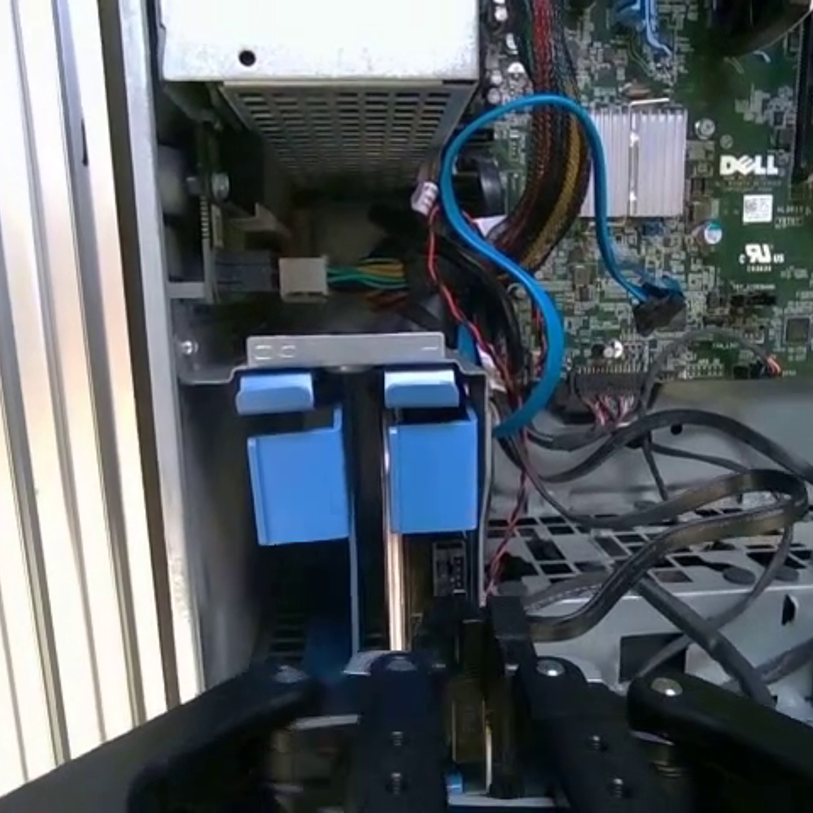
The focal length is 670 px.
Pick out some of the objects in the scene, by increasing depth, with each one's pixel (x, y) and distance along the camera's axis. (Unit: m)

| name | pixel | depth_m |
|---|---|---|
| silver heatsink | [341, 92] | 0.137 |
| blue plastic drive caddy | [298, 480] | 0.154 |
| blue plastic drive caddy | [434, 439] | 0.154 |
| black flat cable | [583, 583] | 0.234 |
| silver heatsink | [644, 144] | 0.271 |

